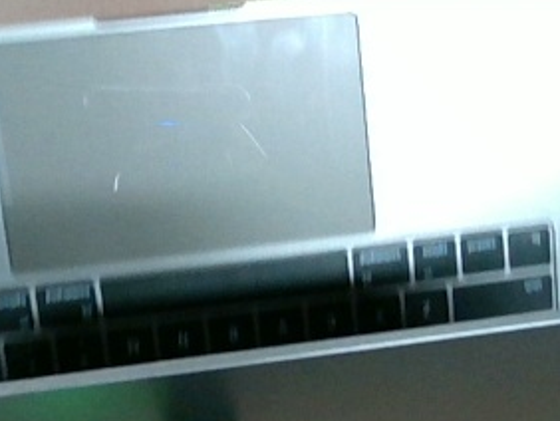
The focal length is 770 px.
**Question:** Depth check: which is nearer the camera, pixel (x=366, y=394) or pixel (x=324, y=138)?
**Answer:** Pretty sure it's pixel (x=366, y=394).

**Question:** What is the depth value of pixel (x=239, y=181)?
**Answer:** Its depth is about 11.2 inches.

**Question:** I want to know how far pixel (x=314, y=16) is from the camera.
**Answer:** 11.1 inches.

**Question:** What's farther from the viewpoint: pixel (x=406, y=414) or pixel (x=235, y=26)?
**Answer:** Pixel (x=235, y=26) is further away.

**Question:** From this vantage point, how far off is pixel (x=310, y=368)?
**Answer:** 5.5 inches, roughly.

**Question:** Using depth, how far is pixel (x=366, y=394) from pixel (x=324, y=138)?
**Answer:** roughly 5.7 inches

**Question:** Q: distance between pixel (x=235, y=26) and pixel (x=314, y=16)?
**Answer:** Around 1.2 inches, point to point.

